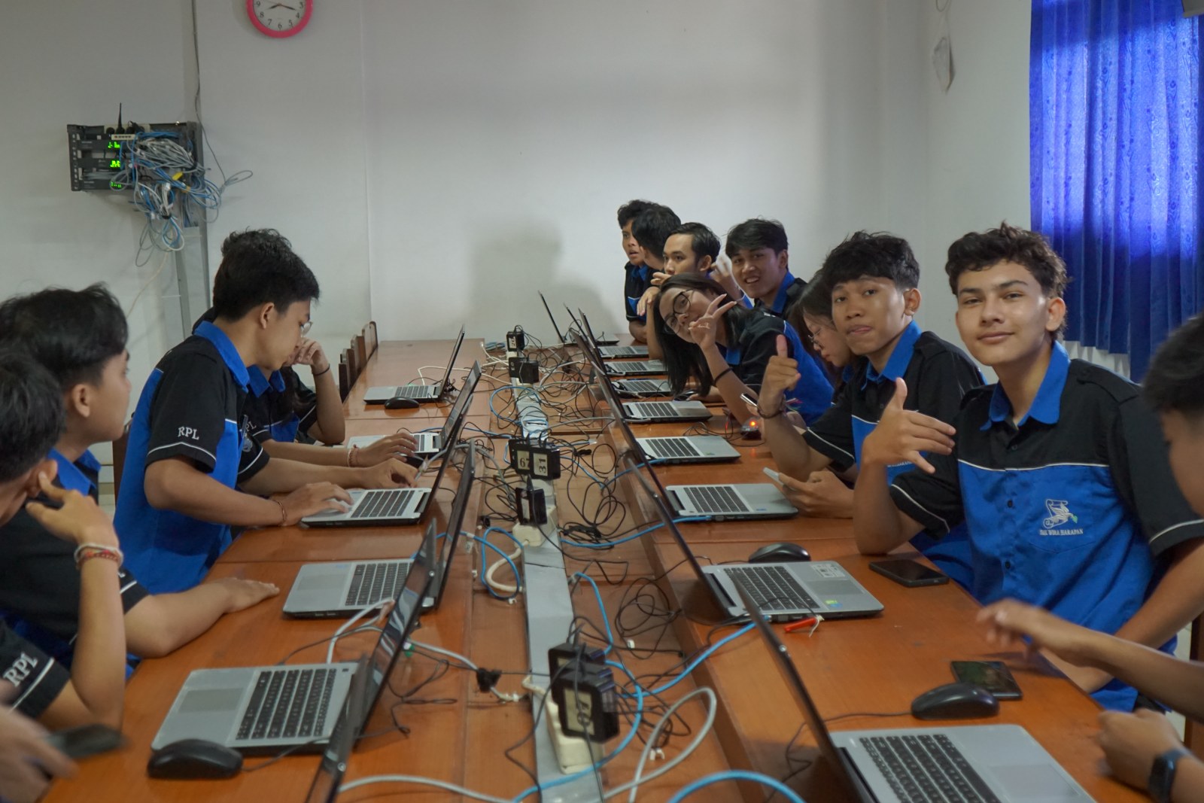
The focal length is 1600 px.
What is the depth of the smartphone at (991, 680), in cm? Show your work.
Opposite edges: (950, 663), (1022, 697)
Physical size across the line of sight ≈ 11.2 cm
Size in pixels = sqrt((1022 - 950)^2 + (697 - 663)^2) = 80 px
Distance from the camera = focal length * physical size / size in pixels = 1600 * 11.2 / 80 = 224.0 cm
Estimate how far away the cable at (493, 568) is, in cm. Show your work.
Opposite edges: (491, 526), (510, 603)
Physical size across the line of sight ≈ 15.4 cm
Size in pixels = sqrt((510 - 491)^2 + (603 - 526)^2) = 79 px
Distance from the camera = focal length * physical size / size in pixels = 1600 * 15.4 / 79 = 311.9 cm
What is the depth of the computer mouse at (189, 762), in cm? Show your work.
Opposite edges: (149, 759), (243, 759)
Physical size across the line of sight ≈ 11.5 cm
Size in pixels = 243 - 149 = 94 px
Distance from the camera = focal length * physical size / size in pixels = 1600 * 11.5 / 94 = 195.7 cm
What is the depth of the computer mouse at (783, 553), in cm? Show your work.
Opposite edges: (748, 558), (810, 556)
Physical size across the line of sight ≈ 11.8 cm
Size in pixels = sqrt((810 - 748)^2 + (558 - 556)^2) = 62 px
Distance from the camera = focal length * physical size / size in pixels = 1600 * 11.8 / 62 = 304.5 cm
